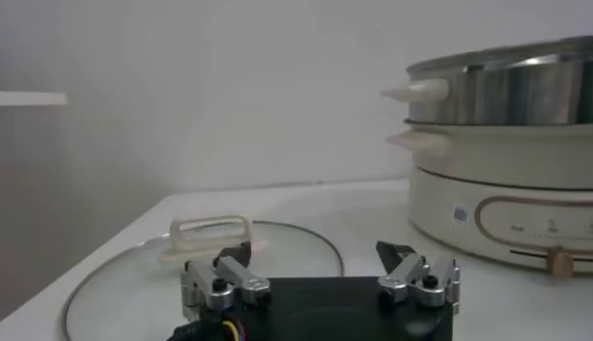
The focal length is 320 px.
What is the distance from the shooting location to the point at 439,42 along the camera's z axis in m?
0.68

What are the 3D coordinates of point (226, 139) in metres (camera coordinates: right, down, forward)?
(-0.151, -0.066, 0.686)

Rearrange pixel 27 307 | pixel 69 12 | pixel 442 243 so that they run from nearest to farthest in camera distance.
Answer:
pixel 27 307
pixel 442 243
pixel 69 12

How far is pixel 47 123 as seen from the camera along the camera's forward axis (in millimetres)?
655

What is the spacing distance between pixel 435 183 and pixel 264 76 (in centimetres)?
42.0

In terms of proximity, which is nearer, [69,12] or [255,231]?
[255,231]

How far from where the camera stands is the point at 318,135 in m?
0.70

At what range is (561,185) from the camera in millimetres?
292

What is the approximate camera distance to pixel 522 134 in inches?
11.72

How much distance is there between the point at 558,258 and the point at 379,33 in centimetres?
51.9

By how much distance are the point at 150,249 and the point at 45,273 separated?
51.2 cm

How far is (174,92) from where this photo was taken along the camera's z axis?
658 millimetres

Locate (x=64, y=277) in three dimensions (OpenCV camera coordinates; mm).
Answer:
(-270, 124, 364)

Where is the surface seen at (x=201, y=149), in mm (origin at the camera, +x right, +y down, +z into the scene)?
(-205, -46, 688)

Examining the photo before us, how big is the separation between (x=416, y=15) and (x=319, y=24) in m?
0.21

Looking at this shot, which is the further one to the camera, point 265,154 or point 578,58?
point 265,154

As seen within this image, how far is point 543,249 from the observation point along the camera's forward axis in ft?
0.99

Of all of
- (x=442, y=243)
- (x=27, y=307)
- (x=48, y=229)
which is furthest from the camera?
(x=48, y=229)

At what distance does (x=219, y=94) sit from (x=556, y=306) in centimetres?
61.5

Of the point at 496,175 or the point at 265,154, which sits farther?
the point at 265,154

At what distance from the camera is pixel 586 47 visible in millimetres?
267

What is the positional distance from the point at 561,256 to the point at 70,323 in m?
0.45

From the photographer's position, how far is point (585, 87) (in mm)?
269
